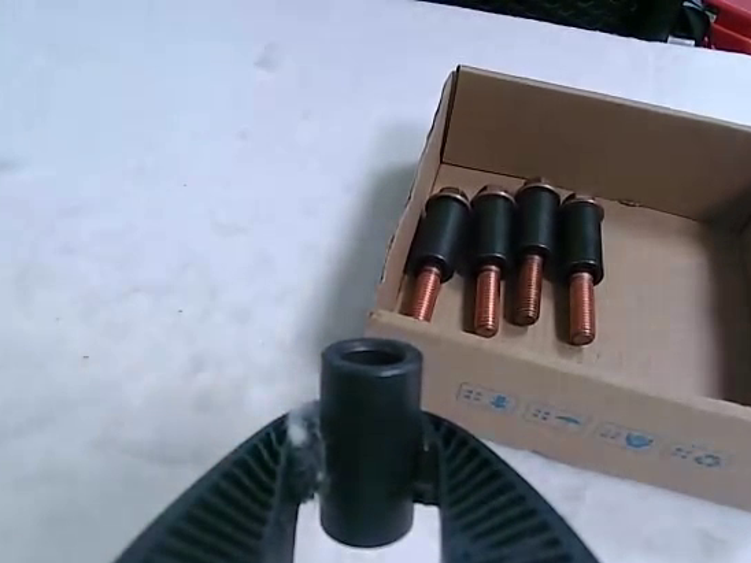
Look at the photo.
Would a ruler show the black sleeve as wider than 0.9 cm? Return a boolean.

True

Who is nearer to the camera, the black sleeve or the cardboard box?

The black sleeve

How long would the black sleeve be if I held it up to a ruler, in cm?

4.2 cm

